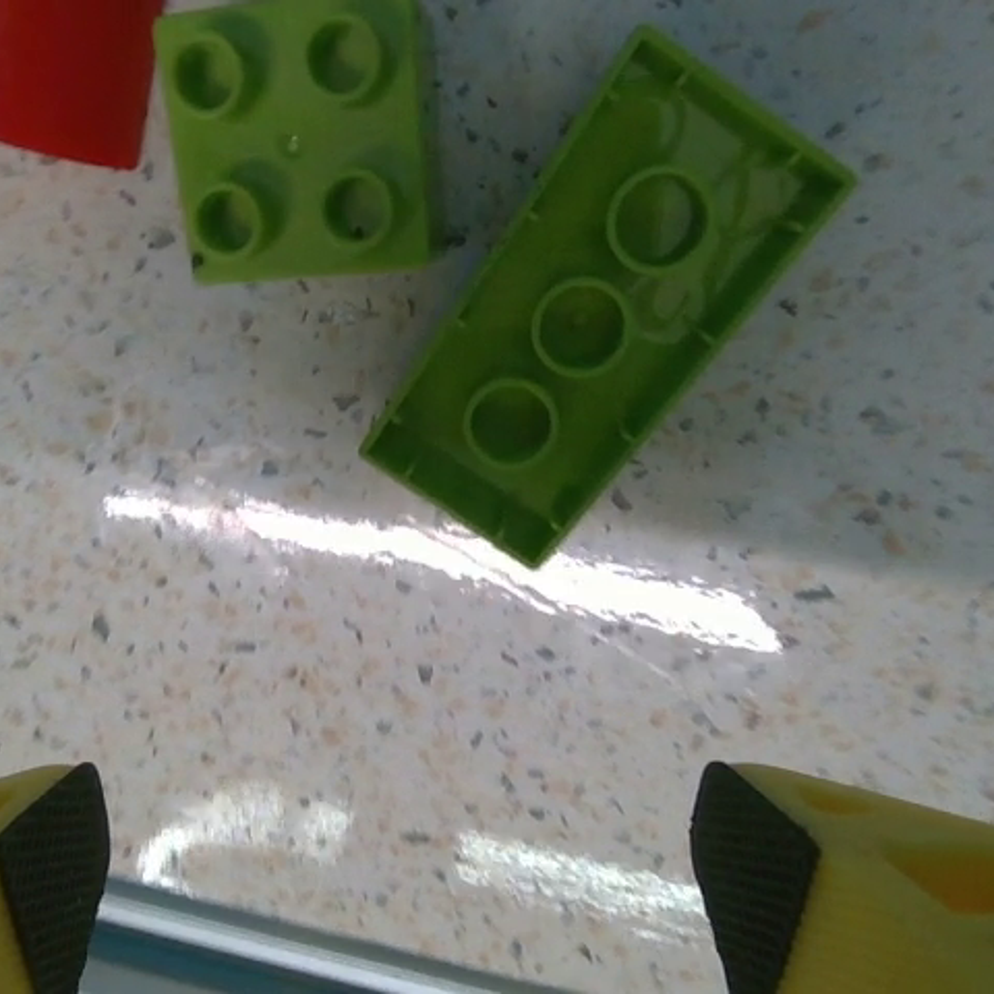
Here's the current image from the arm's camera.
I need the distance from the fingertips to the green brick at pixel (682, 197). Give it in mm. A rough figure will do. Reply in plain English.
That's about 82 millimeters.

